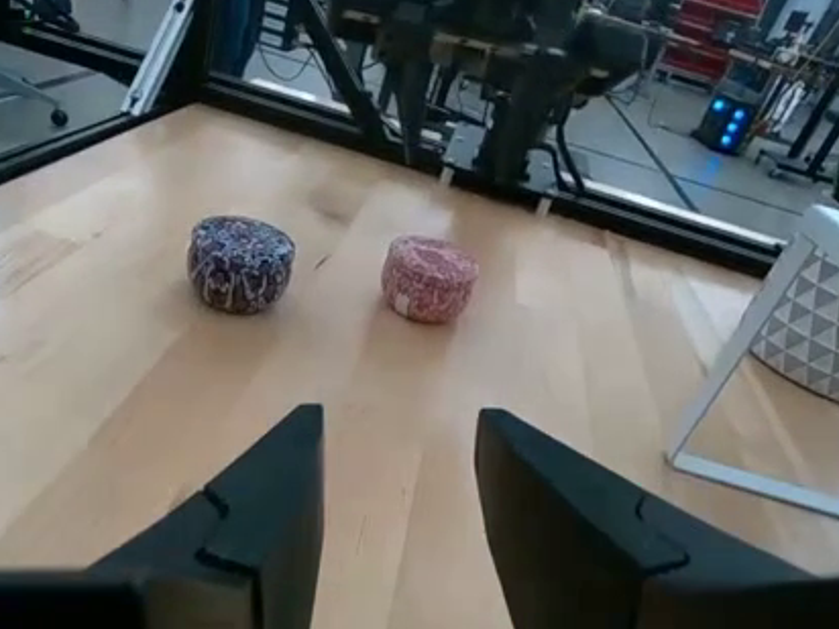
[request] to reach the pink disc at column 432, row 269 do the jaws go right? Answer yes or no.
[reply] Yes.
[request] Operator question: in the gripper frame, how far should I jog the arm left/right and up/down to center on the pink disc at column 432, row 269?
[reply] Move 44 millimeters right and 58 millimeters down.
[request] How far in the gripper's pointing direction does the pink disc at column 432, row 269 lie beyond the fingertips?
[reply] 309 millimeters or so.
